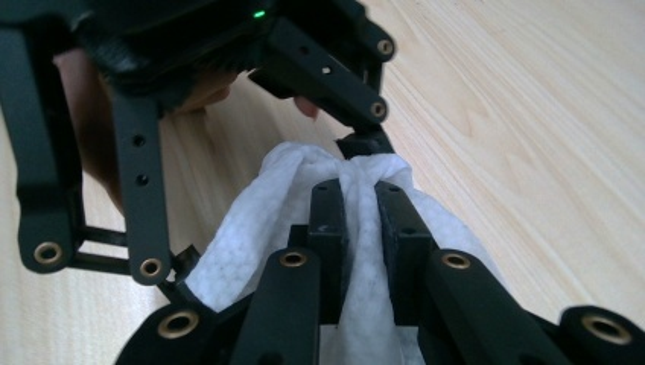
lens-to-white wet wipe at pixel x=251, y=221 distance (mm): 73
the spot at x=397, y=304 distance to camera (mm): 73
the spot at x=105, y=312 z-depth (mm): 123
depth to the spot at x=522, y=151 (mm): 191
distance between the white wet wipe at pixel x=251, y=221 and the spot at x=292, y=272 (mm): 17
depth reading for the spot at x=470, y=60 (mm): 233
